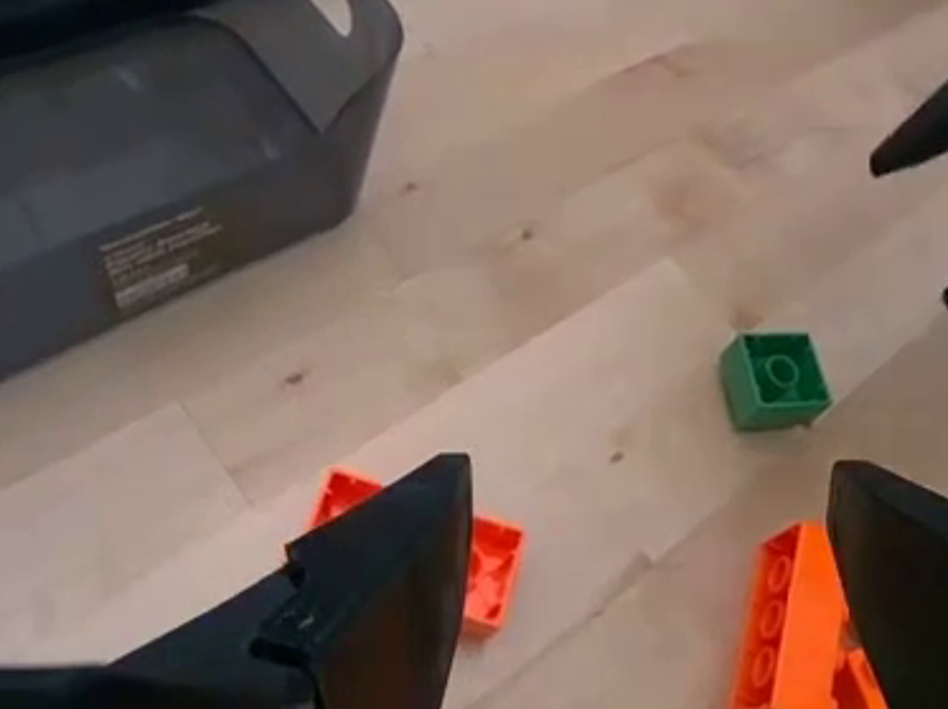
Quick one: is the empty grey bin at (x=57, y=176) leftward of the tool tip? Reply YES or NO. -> YES.
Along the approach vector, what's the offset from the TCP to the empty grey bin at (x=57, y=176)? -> Around 0.212 meters.
